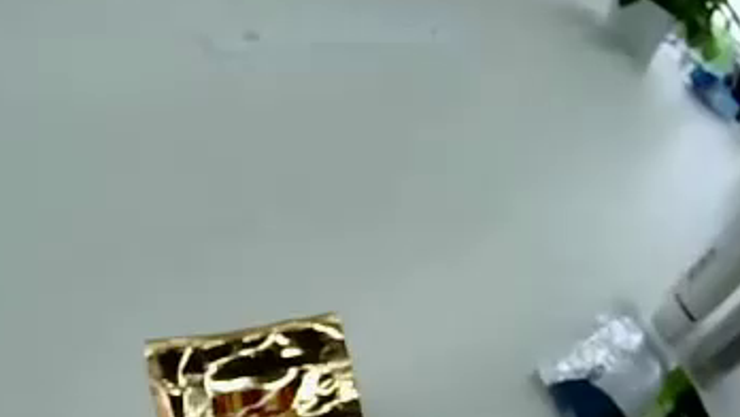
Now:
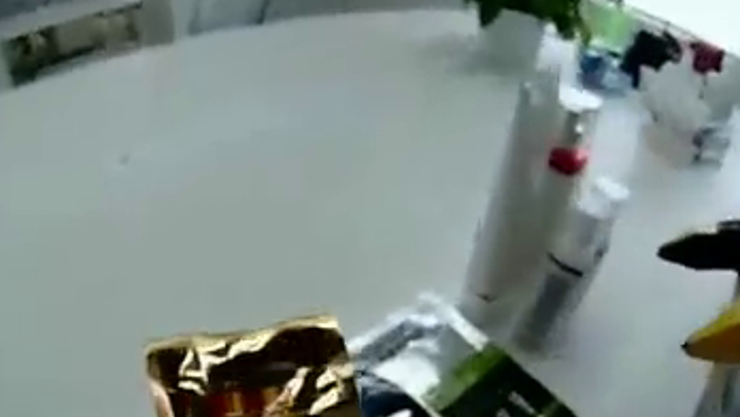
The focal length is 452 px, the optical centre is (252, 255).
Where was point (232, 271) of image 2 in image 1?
[426, 209]
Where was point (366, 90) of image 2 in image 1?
[511, 32]
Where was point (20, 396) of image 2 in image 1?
[110, 355]
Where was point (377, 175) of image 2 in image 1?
[552, 132]
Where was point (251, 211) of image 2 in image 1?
[431, 135]
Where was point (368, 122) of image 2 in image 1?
[525, 67]
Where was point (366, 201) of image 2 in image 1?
[550, 159]
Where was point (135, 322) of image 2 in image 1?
[299, 257]
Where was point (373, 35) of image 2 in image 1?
out of view
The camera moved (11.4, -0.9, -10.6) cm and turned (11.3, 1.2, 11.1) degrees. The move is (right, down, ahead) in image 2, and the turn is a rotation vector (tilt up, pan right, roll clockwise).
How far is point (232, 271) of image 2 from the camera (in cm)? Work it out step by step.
In image 1: (426, 209)
Lens distortion: too large to triangulate
Estimated depth ≈ 36.9 cm
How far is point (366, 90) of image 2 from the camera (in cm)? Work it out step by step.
In image 1: (511, 32)
Lens distortion: too large to triangulate
Estimated depth ≈ 67.6 cm
